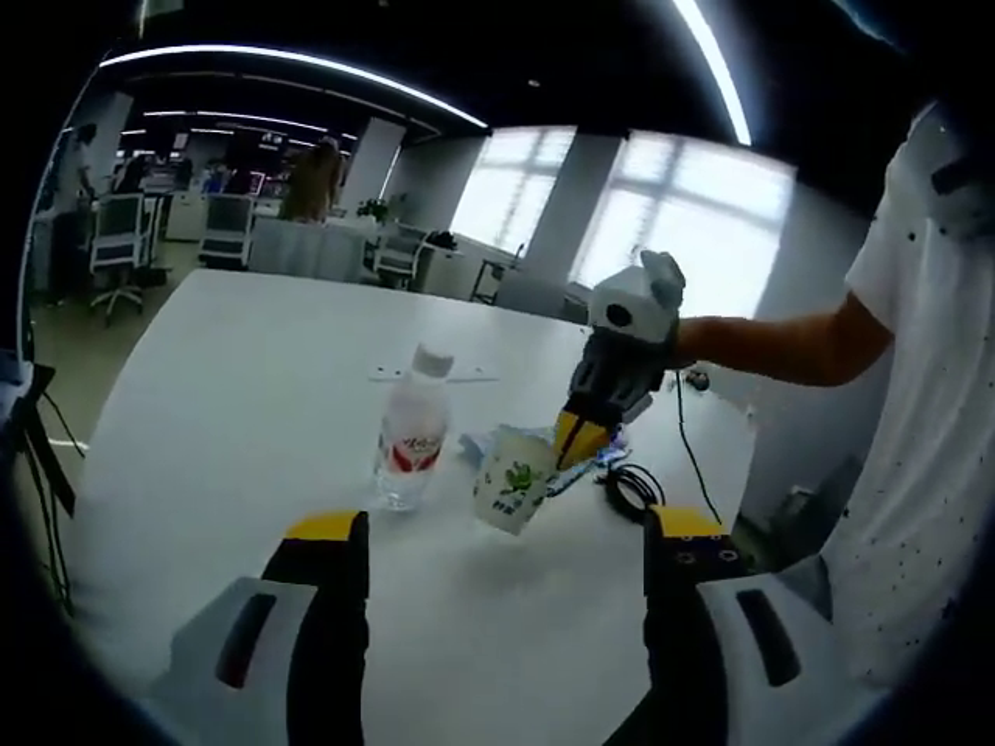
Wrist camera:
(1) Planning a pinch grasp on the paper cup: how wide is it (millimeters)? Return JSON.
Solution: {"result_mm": 58}
